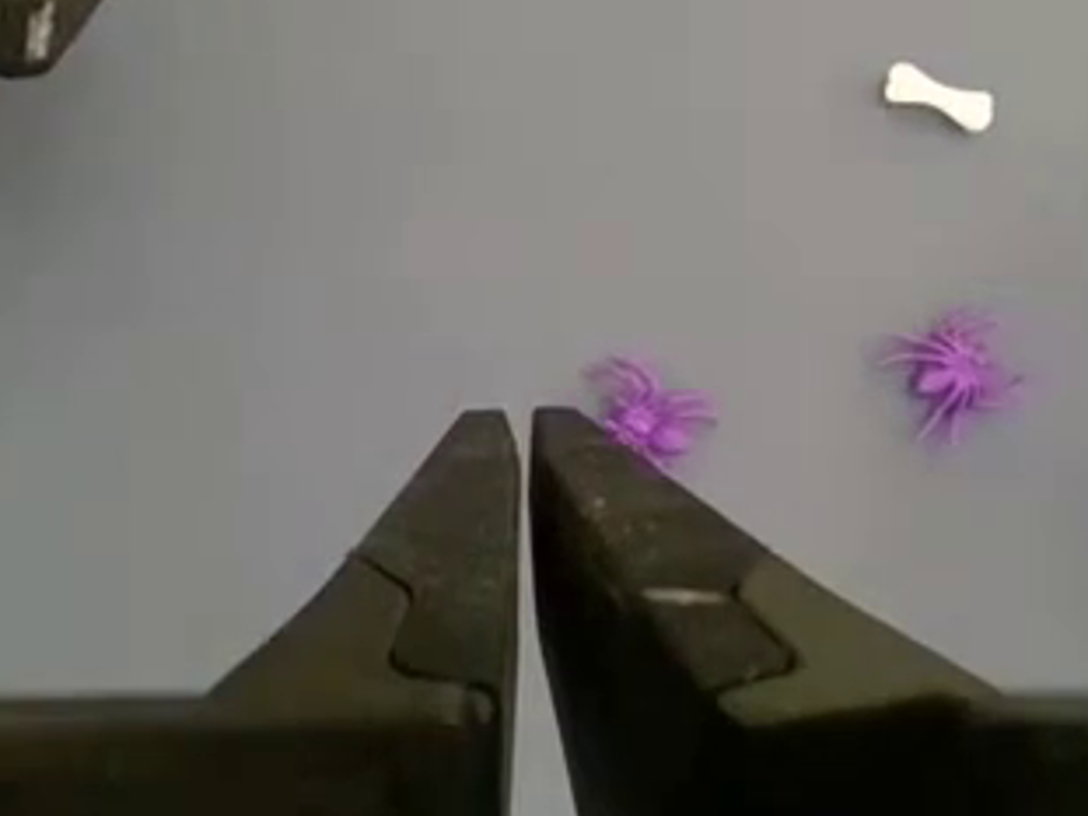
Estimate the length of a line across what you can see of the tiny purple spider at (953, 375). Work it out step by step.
Real size ≈ 2.1 cm
Endpoints: (930, 330), (974, 414)
Size in pixels = √((974 - 930)² + (414 - 330)²) = 95 px
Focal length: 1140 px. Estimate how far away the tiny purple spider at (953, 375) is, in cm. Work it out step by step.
Distance = focal length × real size / size in pixels = 1140 × 2.1 / 95 = 25.2 cm
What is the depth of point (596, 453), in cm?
9.4
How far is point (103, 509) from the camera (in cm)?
21.9
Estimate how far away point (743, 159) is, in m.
0.25
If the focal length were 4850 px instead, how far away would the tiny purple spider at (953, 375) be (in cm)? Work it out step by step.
Distance = focal length × real size / size in pixels = 4850 × 2.1 / 95 = 107.2 cm
